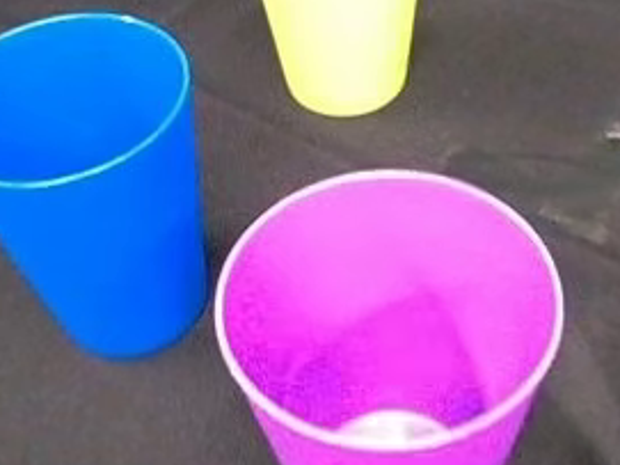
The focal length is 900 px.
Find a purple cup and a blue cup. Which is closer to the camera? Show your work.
Purple cup: pixel (387, 310), depth ≈ 21.2 cm
Blue cup: pixel (58, 127), depth ≈ 25.2 cm
Depths: 21.2 < 25.2
Closer: purple cup
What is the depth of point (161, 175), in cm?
21.0
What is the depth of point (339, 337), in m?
0.21
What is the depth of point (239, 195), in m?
0.30
